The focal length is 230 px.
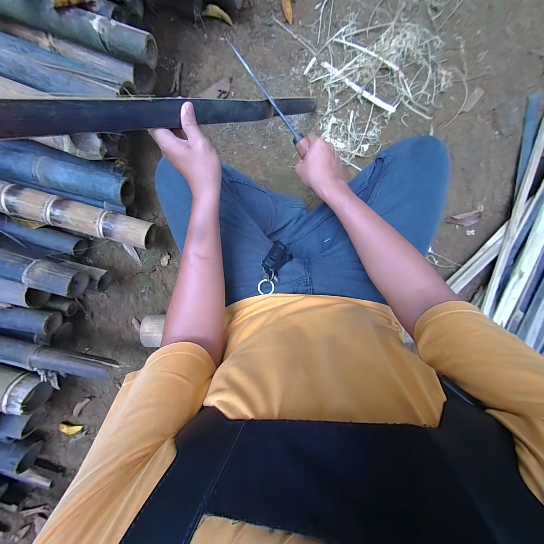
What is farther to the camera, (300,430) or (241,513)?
(300,430)

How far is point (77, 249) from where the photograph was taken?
27.03 inches

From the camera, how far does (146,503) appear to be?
6.10 inches

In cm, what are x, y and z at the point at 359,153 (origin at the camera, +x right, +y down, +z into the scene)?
(26.2, -35.5, 68.6)

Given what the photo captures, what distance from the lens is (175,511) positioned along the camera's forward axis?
0.489 feet

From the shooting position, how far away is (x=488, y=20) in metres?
0.676

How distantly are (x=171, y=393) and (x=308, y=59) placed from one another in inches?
34.45

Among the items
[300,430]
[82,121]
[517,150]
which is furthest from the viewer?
[517,150]

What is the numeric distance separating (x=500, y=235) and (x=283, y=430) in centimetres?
88.4

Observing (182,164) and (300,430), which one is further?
(182,164)

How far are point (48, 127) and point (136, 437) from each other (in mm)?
321

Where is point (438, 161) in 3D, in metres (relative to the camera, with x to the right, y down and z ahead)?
(0.318, -0.211, 0.438)

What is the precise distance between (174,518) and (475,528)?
0.175 m

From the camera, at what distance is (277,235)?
604 millimetres

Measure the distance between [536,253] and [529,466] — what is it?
85.6 centimetres

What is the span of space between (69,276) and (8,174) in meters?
0.298

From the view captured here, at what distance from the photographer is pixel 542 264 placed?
2.312 ft

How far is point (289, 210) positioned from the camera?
0.595 m

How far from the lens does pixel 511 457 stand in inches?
5.99

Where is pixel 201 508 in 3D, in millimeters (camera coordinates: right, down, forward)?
(-46, 154, 150)

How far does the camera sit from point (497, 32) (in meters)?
0.682

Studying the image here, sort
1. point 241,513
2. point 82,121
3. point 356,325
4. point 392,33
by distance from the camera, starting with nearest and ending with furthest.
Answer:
point 241,513, point 82,121, point 356,325, point 392,33

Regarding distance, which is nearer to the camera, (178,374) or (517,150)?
(178,374)
